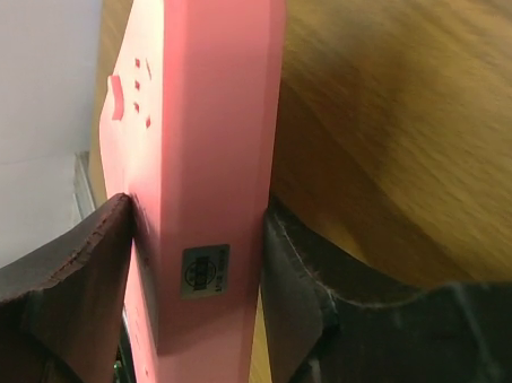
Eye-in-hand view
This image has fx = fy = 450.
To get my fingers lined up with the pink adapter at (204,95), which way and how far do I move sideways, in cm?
right 0.4 cm
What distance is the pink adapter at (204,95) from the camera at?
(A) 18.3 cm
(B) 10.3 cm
B
